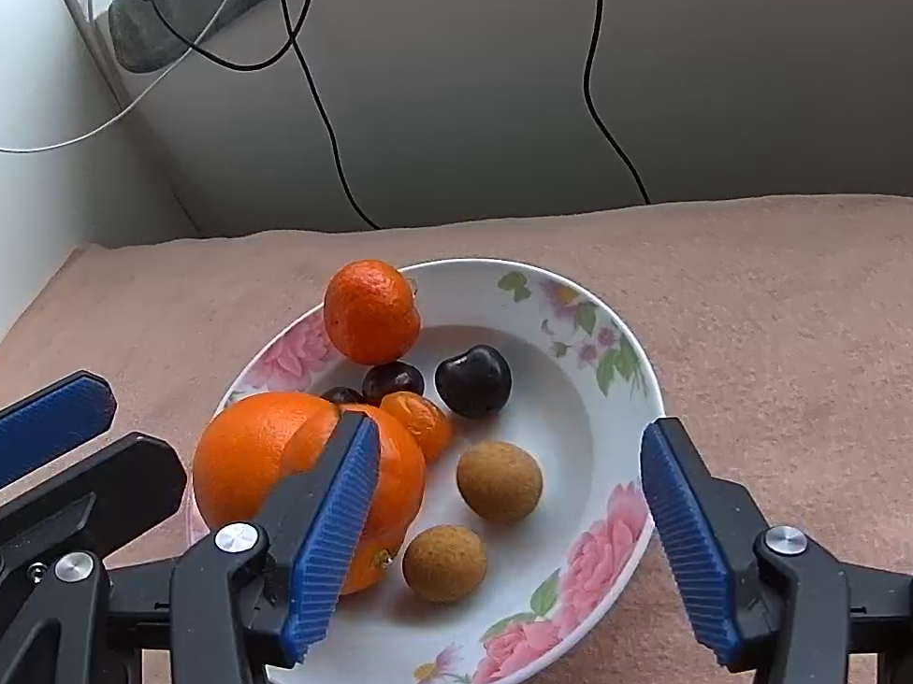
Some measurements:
Question: A curtain drawn across the picture starting from the left side would cover which first, the dark cherry located at <472, 380> or the large smooth orange located at <239, 456>?
Answer: the large smooth orange

Question: If you trim the photo inward from its left edge, which gets cut off first, the large smooth orange located at <239, 456> or the dark cherry located at <472, 380>?
Answer: the large smooth orange

